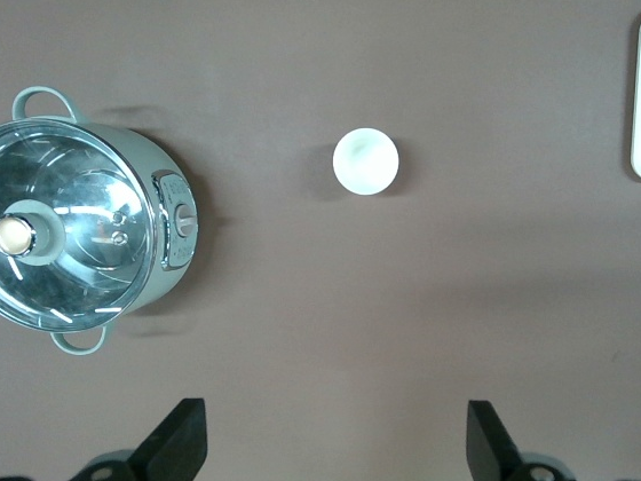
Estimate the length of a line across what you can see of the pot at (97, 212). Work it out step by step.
True size ≈ 26.3 cm
Opposite edges: (17, 324), (129, 130)
Size in pixels = √((129 − 17)² + (324 − 130)²) = 224 px
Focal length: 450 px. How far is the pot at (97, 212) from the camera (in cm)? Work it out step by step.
Depth = focal length × true size / size in pixels = 450 × 26.3 / 224 = 52.8 cm
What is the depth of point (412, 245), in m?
0.62
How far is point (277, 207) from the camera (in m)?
0.62
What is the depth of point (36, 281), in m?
0.53
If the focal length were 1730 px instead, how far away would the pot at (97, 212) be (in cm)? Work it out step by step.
Depth = focal length × true size / size in pixels = 1730 × 26.3 / 224 = 203.1 cm
